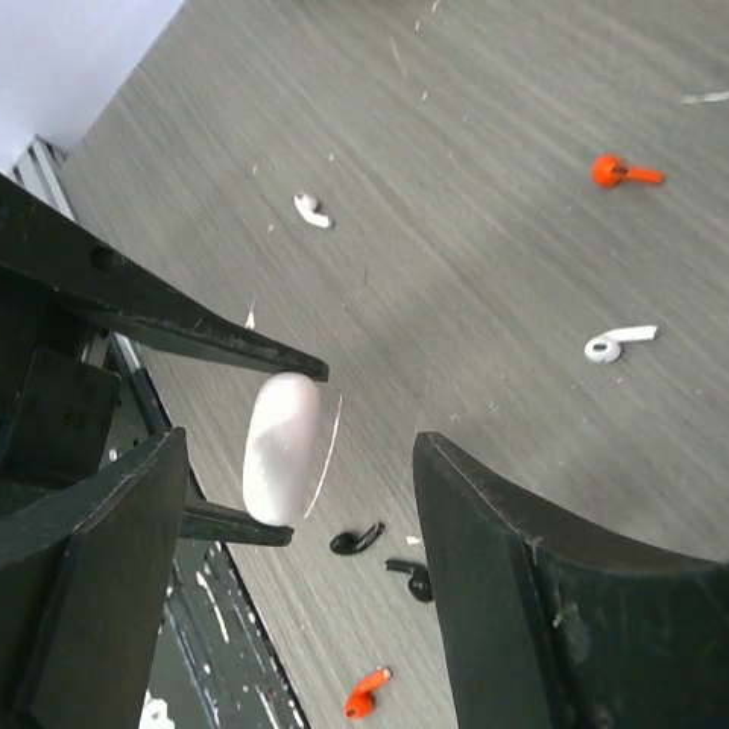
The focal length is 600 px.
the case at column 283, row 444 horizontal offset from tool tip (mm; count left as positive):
+5
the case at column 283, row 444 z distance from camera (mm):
175
